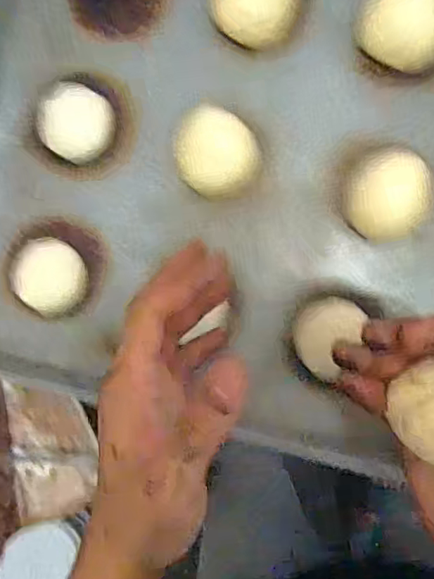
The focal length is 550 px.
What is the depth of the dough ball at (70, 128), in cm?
43.7
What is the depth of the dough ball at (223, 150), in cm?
43.6
